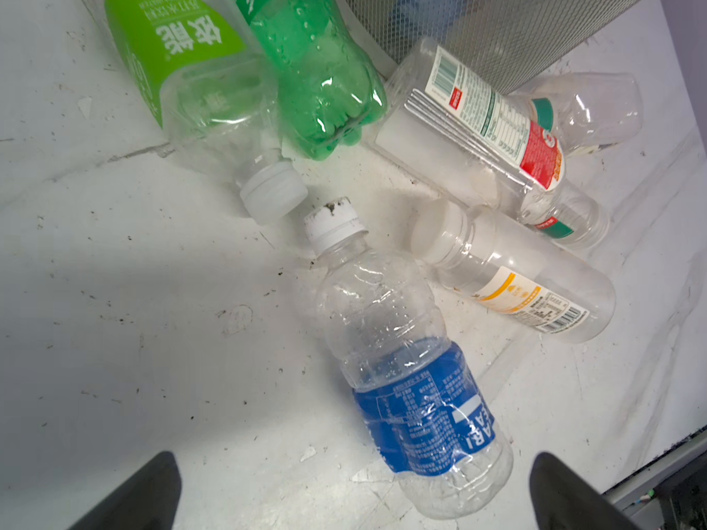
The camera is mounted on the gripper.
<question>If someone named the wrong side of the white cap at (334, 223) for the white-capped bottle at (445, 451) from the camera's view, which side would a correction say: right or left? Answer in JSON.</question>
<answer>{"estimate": "right"}</answer>
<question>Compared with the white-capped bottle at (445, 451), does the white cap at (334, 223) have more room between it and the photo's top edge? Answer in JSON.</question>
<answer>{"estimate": "no"}</answer>
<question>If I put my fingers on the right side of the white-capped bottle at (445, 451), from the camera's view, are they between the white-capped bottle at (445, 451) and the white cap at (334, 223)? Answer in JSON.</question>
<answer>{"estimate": "no"}</answer>
